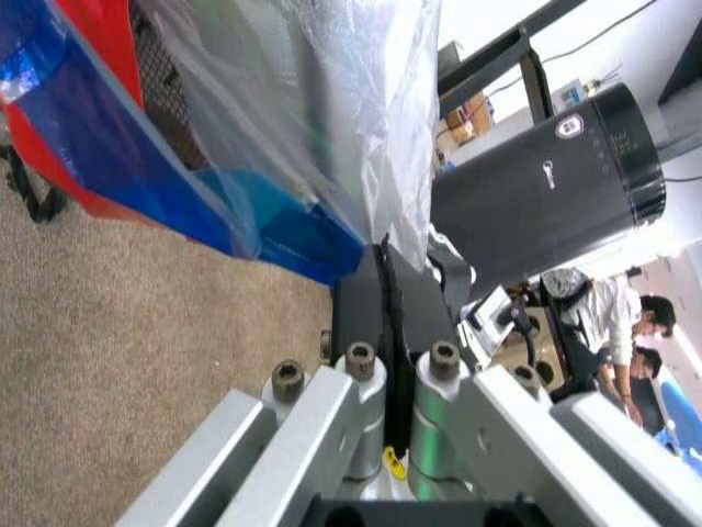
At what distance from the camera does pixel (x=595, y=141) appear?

62.8 cm.

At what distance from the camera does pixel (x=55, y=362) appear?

33.5 cm.

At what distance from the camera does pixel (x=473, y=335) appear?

26.7 cm.

